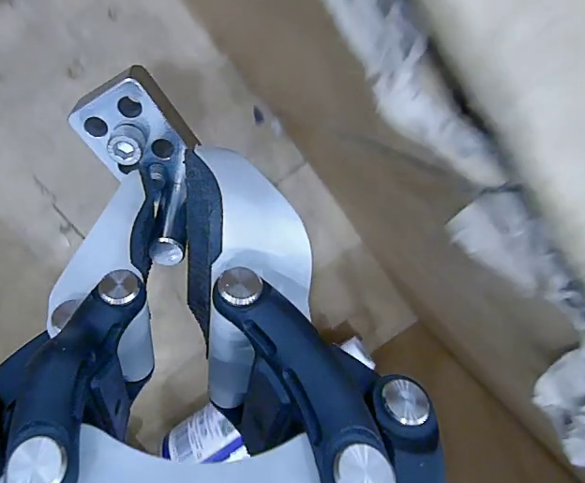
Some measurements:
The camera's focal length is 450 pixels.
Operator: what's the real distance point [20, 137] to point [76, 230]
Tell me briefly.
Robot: The 3D distance between point [20, 137] and point [76, 230] comes to 0.052 m.
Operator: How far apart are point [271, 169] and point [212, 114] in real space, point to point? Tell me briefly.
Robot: A straight line from point [271, 169] to point [212, 114] would be 0.040 m long.
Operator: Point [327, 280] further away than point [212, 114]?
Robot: Yes
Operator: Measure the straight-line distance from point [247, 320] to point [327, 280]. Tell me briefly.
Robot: Straight-line distance, point [247, 320] to point [327, 280]: 0.173 m.
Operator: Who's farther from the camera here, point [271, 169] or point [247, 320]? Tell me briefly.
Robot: Between point [247, 320] and point [271, 169], the one that lies farther from the camera is point [271, 169].
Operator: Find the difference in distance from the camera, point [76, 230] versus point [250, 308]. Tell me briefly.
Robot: The distance from the camera to point [76, 230] exceeds that to point [250, 308] by 0.127 m.
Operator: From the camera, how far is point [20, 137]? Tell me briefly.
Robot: Point [20, 137] has a depth from the camera of 0.187 m.
